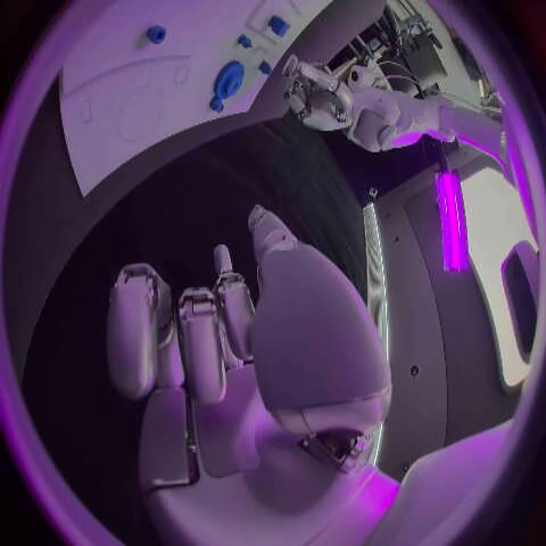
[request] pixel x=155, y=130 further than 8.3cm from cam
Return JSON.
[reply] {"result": true}
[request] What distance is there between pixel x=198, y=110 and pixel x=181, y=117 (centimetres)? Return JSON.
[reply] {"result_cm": 3.7}
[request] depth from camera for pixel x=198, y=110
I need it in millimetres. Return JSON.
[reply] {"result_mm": 188}
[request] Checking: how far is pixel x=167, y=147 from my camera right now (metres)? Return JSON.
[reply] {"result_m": 0.207}
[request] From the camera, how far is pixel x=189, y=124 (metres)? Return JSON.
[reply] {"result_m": 0.196}
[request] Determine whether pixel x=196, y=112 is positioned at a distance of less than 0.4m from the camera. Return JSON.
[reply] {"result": true}
